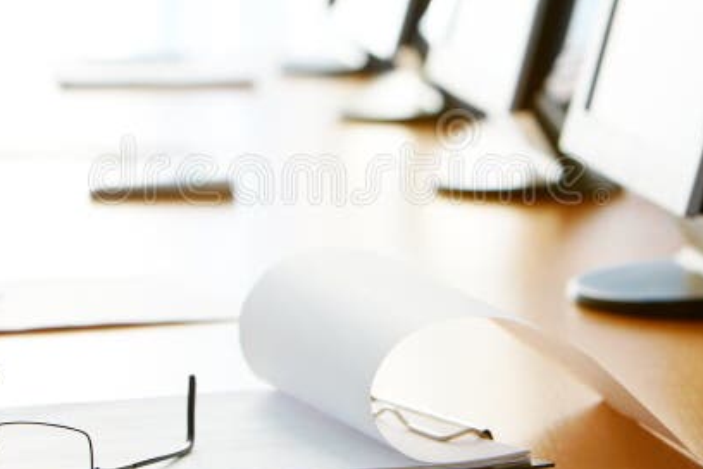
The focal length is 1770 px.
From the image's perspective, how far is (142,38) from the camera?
405 centimetres

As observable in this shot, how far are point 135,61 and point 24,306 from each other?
60.0 inches

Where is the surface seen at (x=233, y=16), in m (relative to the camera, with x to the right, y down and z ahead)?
(-0.28, -0.51, 4.11)

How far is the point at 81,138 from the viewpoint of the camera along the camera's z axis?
225cm

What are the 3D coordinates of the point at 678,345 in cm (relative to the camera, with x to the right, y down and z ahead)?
(25, 9, 137)

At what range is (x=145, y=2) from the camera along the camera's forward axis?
4.03 metres

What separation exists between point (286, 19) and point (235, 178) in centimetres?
218

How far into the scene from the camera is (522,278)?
1.60 metres

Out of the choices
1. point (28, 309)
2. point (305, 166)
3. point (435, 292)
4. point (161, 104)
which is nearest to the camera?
point (435, 292)

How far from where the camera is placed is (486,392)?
1227 mm

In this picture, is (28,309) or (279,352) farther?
(28,309)

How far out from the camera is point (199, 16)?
4.08m

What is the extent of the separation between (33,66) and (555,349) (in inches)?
77.3

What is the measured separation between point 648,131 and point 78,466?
0.64 m

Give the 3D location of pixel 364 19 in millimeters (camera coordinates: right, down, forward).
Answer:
(18, -302, 2477)

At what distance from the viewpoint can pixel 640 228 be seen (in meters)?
1.82

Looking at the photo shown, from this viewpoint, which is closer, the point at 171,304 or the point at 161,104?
the point at 171,304

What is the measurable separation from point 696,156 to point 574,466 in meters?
0.35

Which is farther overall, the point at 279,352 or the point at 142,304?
the point at 142,304

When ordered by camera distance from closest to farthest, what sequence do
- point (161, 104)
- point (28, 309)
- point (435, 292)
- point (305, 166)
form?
point (435, 292), point (28, 309), point (305, 166), point (161, 104)

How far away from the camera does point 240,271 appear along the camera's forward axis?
1.60 meters

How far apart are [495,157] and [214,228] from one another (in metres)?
0.46

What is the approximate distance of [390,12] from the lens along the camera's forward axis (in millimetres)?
2331
